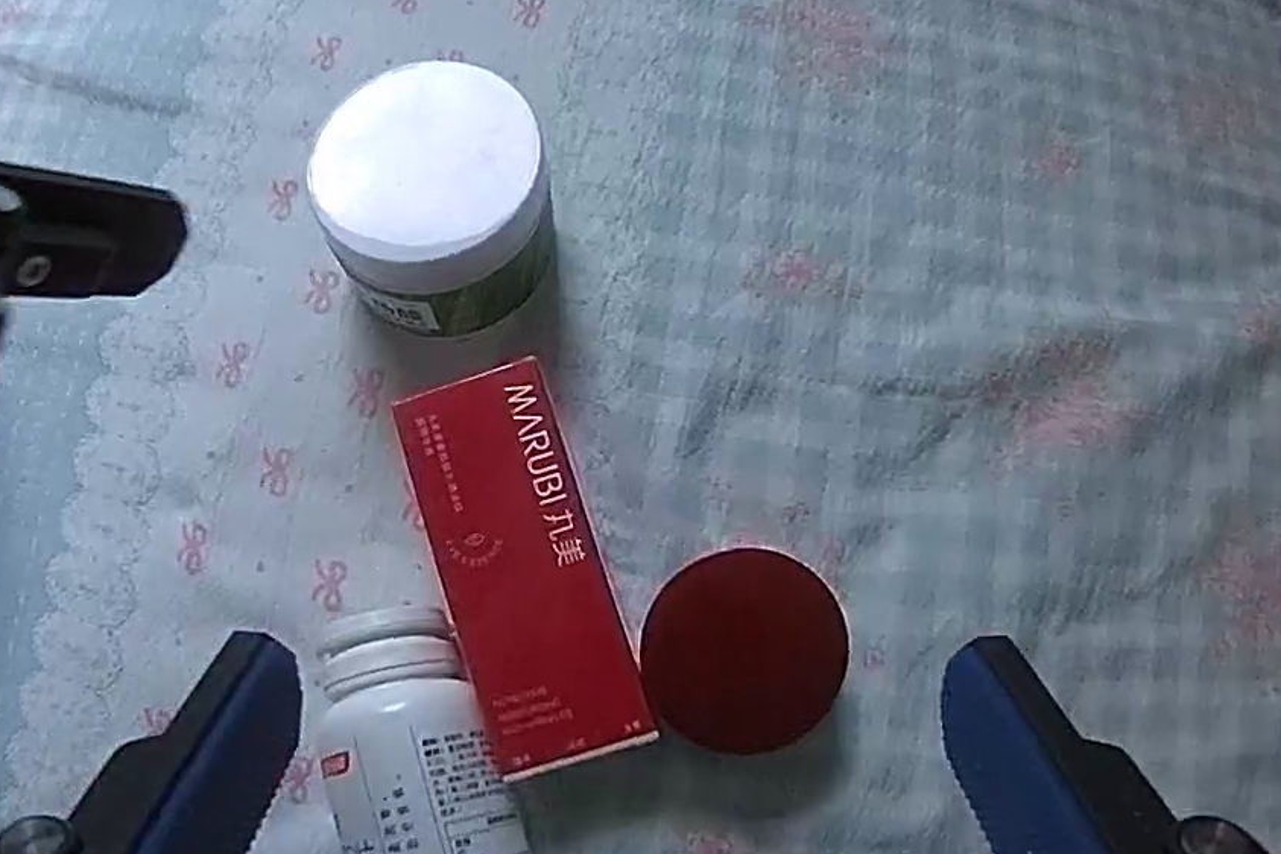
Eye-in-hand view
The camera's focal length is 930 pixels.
Want the white-lidded jar farther from the image centre? Push it from which side, left or right?
Right
Suppose the picture is reflected across a vertical line. Would the dark red lid then sit to the left or right of the white-lidded jar?
Left
